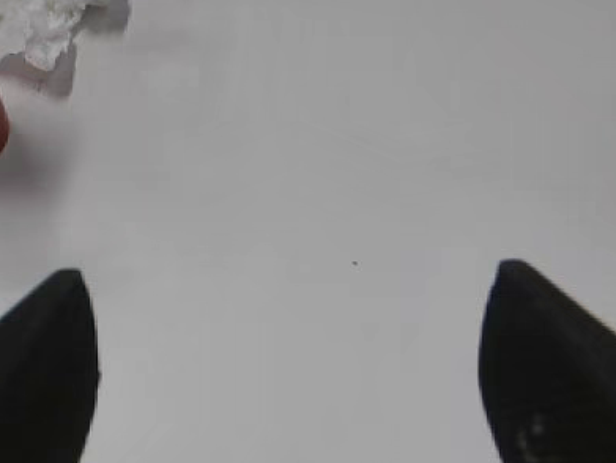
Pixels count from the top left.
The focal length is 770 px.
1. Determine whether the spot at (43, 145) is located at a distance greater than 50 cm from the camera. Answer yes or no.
no
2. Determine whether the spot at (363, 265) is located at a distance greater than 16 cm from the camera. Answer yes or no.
yes
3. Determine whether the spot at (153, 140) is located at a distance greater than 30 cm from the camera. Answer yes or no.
yes
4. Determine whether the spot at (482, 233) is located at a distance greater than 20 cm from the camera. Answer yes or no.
yes
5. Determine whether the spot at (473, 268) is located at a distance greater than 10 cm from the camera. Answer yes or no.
yes
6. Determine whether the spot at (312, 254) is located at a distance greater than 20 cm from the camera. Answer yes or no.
yes
